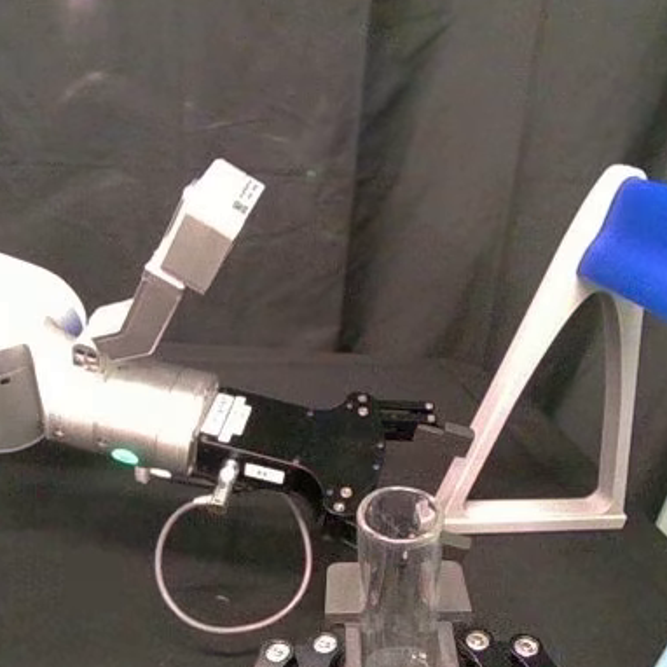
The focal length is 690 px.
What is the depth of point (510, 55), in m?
0.74
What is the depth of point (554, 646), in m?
0.44
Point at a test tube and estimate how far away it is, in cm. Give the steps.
Pixel: (397, 515)
Opposite edges: (363, 606), (434, 605)
Apparent size = sqrt((434 - 363)^2 + (606 - 605)^2) = 71 px
Physical size ≈ 1.4 cm
Depth = focal length * physical size / apparent size = 690 * 1.4 / 71 = 13.6 cm
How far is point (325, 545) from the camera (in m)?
0.48
